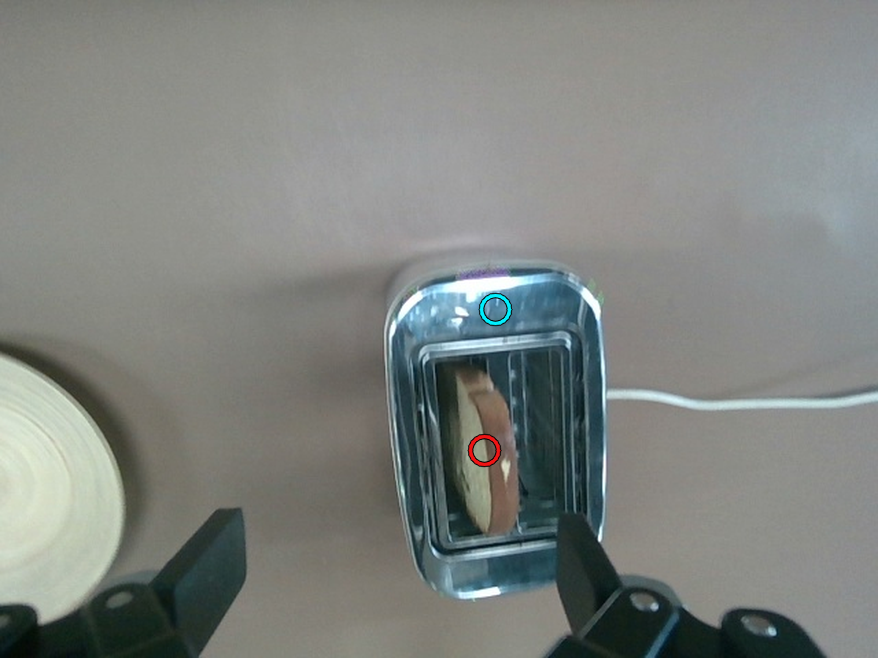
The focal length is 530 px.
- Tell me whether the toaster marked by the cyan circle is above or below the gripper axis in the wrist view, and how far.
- up: 5.1 cm
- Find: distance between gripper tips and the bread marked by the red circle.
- 17.6 cm
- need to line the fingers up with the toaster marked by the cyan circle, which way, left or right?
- right
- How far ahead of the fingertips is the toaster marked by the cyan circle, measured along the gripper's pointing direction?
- 20.5 cm
